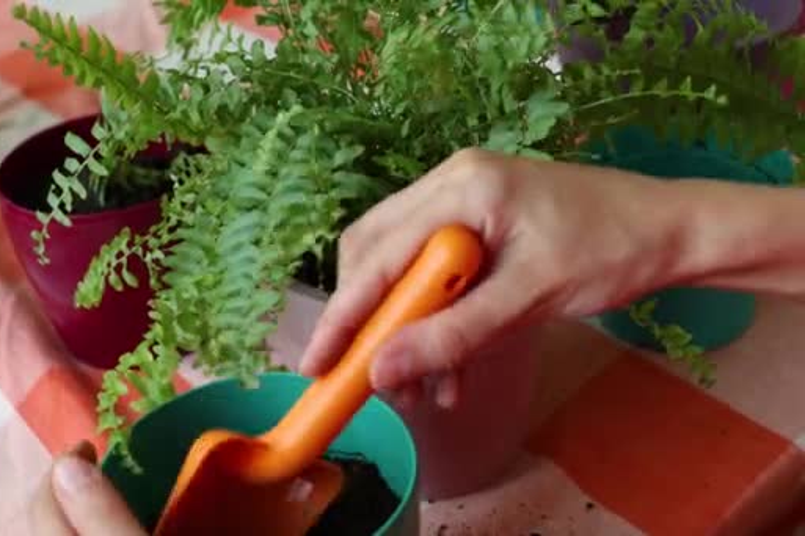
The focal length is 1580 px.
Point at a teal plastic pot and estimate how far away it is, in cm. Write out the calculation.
Location: (689, 303)
Edges: (689, 146), (697, 344)
Apparent size = sqrt((697 - 689)^2 + (344 - 146)^2) = 198 px
Real size: about 8.6 cm
Depth = focal length * real size / apparent size = 1580 * 8.6 / 198 = 68.6 cm
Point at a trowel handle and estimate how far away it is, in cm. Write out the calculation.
Location: (353, 367)
Edges: (262, 477), (473, 232)
Apparent size = sqrt((473 - 262)^2 + (477 - 232)^2) = 323 px
Real size: about 11.0 cm
Depth = focal length * real size / apparent size = 1580 * 11.0 / 323 = 53.8 cm
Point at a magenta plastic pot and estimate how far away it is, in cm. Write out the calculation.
Location: (72, 251)
Edges: (29, 138), (116, 361)
Apparent size = sqrt((116 - 29)^2 + (361 - 138)^2) = 239 px
Real size: about 10.9 cm
Depth = focal length * real size / apparent size = 1580 * 10.9 / 239 = 72.1 cm
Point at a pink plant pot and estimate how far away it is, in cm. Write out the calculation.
Location: (435, 428)
Edges: (281, 322), (520, 444)
Apparent size = sqrt((520 - 281)^2 + (444 - 322)^2) = 268 px
Real size: about 10.6 cm
Depth = focal length * real size / apparent size = 1580 * 10.6 / 268 = 62.5 cm
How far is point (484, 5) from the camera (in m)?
0.610
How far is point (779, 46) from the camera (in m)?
0.644
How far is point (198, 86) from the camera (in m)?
0.609
